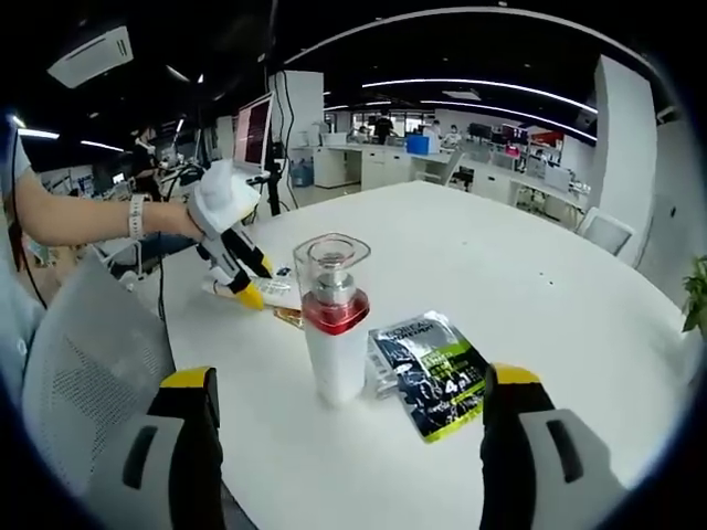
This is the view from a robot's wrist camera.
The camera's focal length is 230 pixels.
- farther item, the green-and-black sachet located at (x=429, y=370) vs the pump bottle located at (x=335, y=320): The green-and-black sachet.
- camera-to-pixel (x=345, y=103) distance: 4697 mm.
- distance camera to pixel (x=240, y=150): 686 mm.
- dist pixel (x=454, y=300) to the green-and-black sachet located at (x=429, y=370): 141 mm.
- measured depth of pixel (x=508, y=112): 3618 mm.
- pixel (x=454, y=300)-to-pixel (x=391, y=210) depth gap: 349 mm.
- depth at pixel (x=338, y=167): 3582 mm.
- viewer distance to pixel (x=386, y=148): 2971 mm.
